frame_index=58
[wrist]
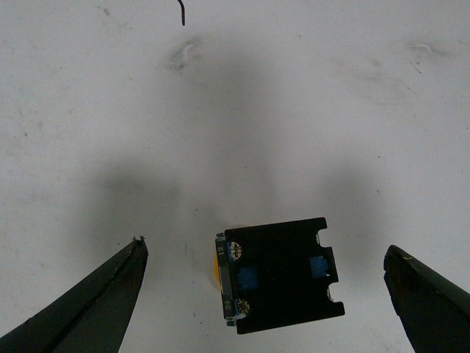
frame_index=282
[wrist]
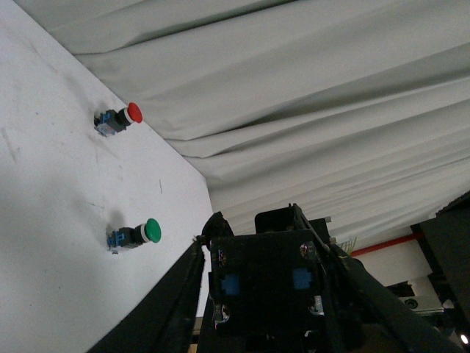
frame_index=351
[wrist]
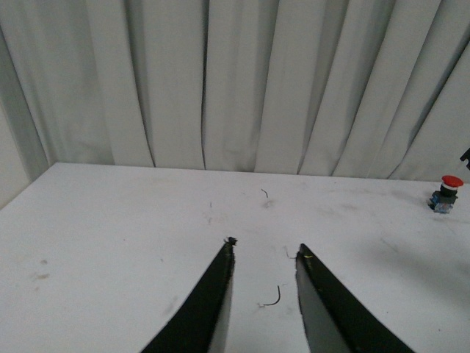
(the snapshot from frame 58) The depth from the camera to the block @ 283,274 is 9 cm.
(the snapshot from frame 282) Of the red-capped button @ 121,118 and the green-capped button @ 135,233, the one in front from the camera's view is the green-capped button.
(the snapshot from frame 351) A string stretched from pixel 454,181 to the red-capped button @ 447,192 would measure 3 cm.
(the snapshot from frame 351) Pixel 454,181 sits 59 cm from the camera.
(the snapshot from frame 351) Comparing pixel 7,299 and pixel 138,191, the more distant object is pixel 138,191.
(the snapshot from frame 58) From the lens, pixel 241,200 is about 17 cm away.
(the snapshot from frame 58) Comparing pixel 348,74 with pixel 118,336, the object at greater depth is pixel 348,74.
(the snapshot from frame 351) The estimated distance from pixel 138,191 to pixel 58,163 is 25 cm.
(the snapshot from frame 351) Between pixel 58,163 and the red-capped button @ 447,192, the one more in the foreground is the red-capped button @ 447,192.
